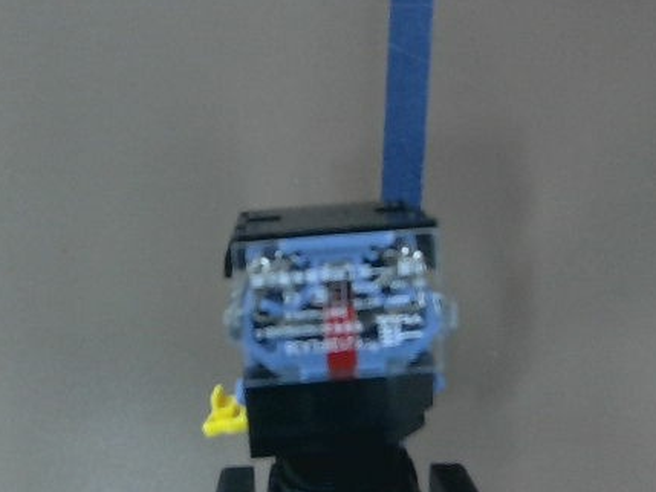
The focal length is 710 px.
Prompt: I want to know how far pixel [523, 127] is from the camera.
A. 42.8cm B. 27.0cm C. 17.0cm D. 67.8cm
Response: C

Prompt: Pixel [233, 266] vs pixel [623, 245], which is nearer the lens?
A. pixel [233, 266] B. pixel [623, 245]
Response: A

Prompt: Along the viewing direction, how far away is pixel [311, 123]?
A. 8.4cm B. 17.1cm
Response: B

Prompt: Pixel [453, 165] — depth?
A. 17.2cm B. 32.2cm C. 9.2cm
Response: A

